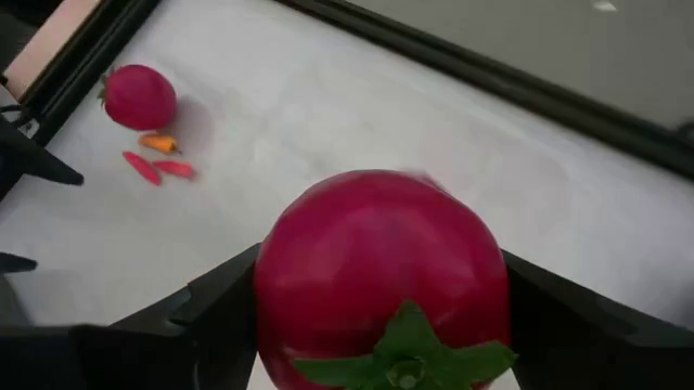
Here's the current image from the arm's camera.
Q: Switching sharp focus from the red pepper @ [141, 164] to the red fruit @ [376, 243], should the focus distance move farther or nearer?
A: Nearer
Q: Imagine arms parked at each side of the frame. Which arm, left or right, would need to stretch more to reach the red pepper @ [141, 164]?
A: Right
Q: Should the photographer's focus distance for the red fruit @ [376, 243] be set farther or nearer compared with that for the red pepper @ [141, 164]?
A: Nearer
Q: With a horizontal ruler's zero at the left edge of the photo, which has the larger reading, the red fruit @ [376, 243] or the red pepper @ [141, 164]?
A: The red fruit
